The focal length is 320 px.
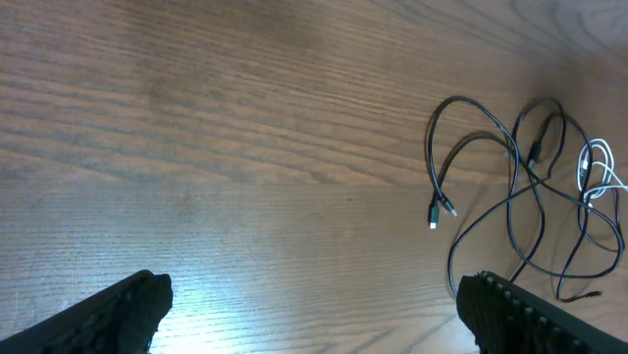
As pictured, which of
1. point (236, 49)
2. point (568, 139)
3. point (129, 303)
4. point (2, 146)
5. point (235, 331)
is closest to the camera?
point (129, 303)

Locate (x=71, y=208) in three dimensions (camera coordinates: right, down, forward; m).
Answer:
(-0.187, 0.024, 0.241)

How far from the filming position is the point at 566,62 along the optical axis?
0.510m

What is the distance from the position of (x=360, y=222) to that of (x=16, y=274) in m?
0.298

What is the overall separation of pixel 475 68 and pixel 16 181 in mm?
489

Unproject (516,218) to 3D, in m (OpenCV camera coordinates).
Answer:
(0.307, 0.063, 0.484)

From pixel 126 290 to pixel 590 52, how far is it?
2.400 ft

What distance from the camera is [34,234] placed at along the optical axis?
0.232 m

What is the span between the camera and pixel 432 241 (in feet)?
1.346

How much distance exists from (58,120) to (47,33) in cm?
6.1

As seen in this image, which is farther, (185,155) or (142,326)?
(185,155)

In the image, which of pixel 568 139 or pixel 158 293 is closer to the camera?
pixel 158 293

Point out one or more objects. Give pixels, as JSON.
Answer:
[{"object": "black cables", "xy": [515, 197]}]

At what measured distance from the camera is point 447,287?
43.1 cm

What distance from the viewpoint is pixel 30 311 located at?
0.771 feet

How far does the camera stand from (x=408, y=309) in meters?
0.402

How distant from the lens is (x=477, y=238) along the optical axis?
448mm

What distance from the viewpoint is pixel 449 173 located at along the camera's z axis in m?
0.413
